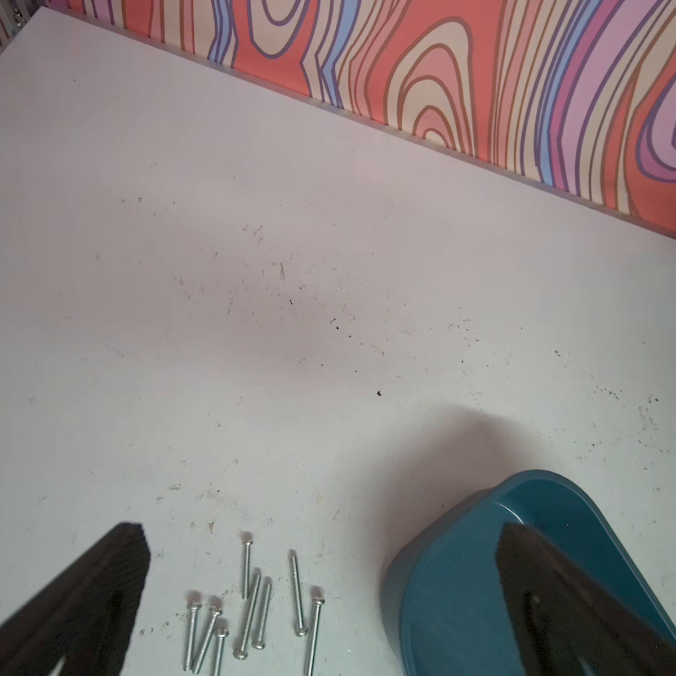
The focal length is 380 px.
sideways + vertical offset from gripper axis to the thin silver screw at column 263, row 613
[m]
left by 0.036 m, then down by 0.177 m

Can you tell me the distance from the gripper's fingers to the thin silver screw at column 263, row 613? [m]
approx 0.198 m

